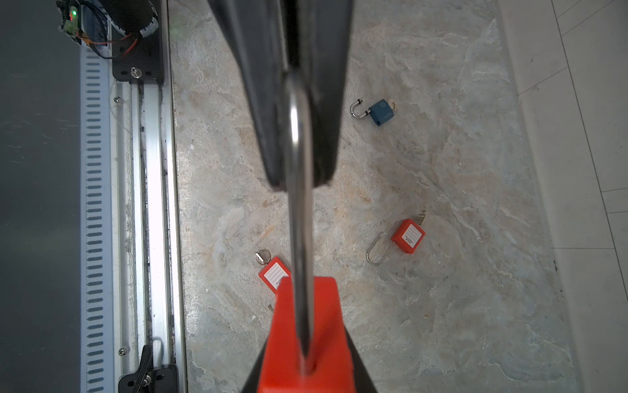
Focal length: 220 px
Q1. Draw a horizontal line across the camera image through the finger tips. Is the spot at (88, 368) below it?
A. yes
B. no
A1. A

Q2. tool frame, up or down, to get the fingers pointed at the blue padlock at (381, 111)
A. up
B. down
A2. A

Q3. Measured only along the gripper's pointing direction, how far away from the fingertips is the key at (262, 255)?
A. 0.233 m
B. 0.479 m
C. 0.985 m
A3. A

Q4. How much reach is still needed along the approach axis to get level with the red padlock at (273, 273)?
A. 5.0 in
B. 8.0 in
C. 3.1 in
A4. B

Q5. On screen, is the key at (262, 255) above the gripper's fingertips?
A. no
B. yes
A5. B

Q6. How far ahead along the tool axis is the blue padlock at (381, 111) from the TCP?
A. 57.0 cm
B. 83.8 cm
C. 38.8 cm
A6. C

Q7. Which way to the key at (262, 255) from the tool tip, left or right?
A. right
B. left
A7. B

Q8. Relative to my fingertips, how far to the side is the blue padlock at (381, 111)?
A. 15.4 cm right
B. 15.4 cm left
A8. A

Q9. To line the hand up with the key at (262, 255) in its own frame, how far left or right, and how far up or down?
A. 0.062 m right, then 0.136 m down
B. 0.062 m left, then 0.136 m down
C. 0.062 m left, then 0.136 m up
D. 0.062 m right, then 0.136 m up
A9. B

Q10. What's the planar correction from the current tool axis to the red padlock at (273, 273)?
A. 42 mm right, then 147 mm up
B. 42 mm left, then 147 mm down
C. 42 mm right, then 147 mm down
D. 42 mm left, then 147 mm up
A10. B

